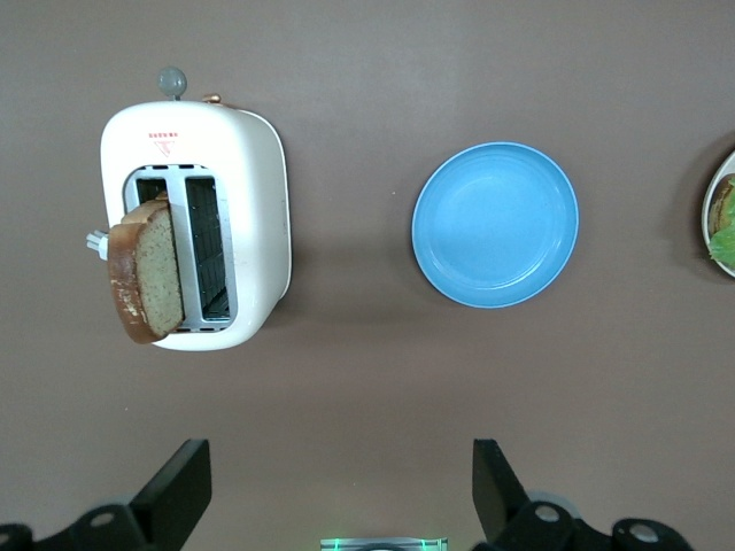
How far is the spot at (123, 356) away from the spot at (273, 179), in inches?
13.3 inches

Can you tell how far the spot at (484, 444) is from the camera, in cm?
14.4 centimeters

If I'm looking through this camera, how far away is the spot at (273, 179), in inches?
18.0 inches

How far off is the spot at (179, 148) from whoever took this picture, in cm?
36.4 centimeters

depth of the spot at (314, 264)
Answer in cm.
56.0 centimeters

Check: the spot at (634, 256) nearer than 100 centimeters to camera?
yes

